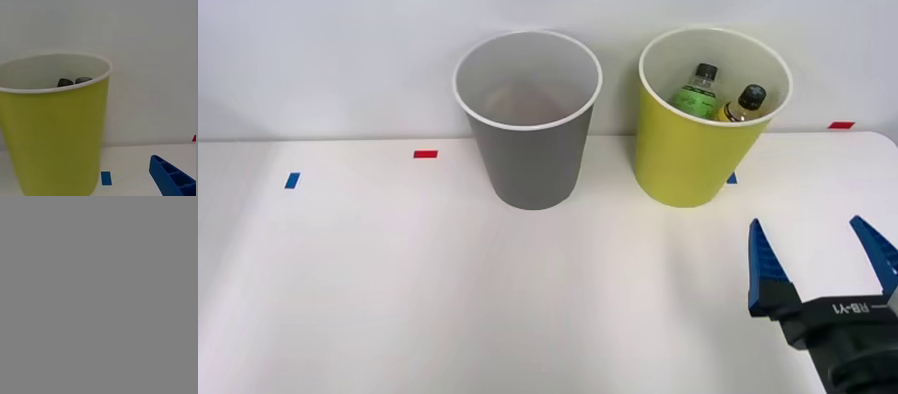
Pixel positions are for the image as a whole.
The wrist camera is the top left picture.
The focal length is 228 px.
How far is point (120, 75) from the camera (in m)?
0.473
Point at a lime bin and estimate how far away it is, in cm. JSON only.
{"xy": [52, 145], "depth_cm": 32.1}
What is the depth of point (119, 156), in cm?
50.4
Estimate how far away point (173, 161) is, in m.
0.478
